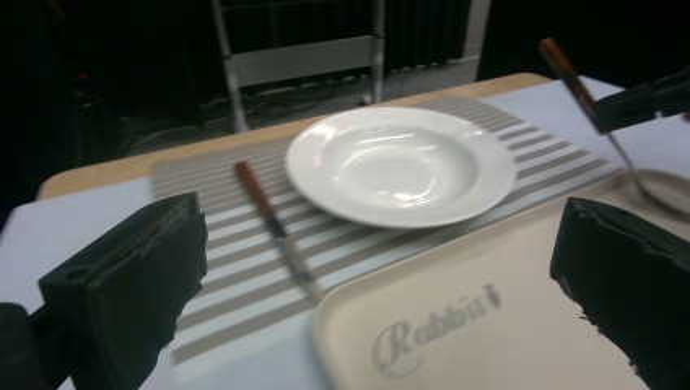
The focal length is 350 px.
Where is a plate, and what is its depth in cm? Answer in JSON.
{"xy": [399, 164], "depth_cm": 37.5}
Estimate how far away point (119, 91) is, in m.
1.680
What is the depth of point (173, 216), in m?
0.077
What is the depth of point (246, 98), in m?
2.126
